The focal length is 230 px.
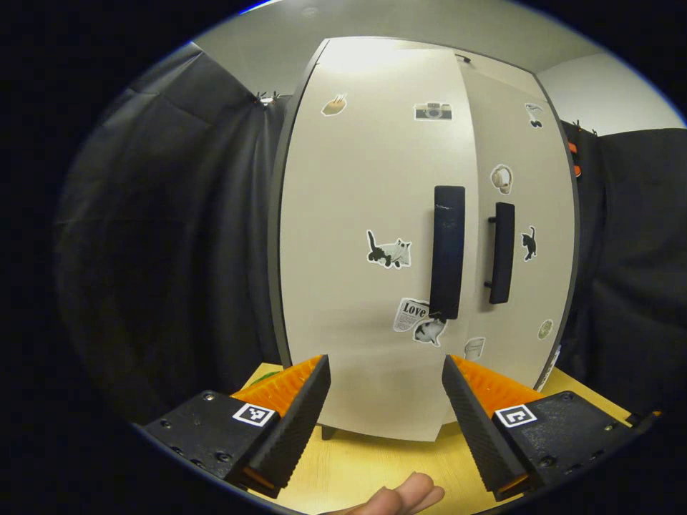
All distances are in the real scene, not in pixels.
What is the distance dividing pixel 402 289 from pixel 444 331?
0.071m

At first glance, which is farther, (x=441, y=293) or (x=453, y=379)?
(x=441, y=293)

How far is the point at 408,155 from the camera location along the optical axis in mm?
211

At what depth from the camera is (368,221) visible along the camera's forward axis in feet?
0.746

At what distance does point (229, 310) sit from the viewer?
0.764m

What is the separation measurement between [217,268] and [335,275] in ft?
2.169

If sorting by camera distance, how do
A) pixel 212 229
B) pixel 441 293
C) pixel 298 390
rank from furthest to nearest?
pixel 212 229
pixel 441 293
pixel 298 390

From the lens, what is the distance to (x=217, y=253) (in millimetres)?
735

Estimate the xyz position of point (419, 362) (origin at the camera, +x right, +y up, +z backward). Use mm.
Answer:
(80, -135, -226)

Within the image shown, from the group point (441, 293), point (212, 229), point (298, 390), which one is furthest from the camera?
point (212, 229)

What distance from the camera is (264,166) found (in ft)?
2.851

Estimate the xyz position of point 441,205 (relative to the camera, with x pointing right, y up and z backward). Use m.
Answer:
(0.089, 0.056, -0.196)

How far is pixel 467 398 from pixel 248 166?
3.373 feet

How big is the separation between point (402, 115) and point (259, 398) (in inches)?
11.90

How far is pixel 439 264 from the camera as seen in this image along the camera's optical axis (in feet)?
0.664

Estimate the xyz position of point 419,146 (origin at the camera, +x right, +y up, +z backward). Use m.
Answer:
(0.073, 0.134, -0.207)

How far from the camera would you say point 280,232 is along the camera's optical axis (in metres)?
0.253

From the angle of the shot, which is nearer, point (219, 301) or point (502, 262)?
point (502, 262)

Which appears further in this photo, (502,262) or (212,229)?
(212,229)

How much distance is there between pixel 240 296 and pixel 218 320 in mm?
147

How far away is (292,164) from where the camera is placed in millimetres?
244

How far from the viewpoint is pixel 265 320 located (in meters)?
0.888

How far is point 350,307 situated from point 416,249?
9.7cm
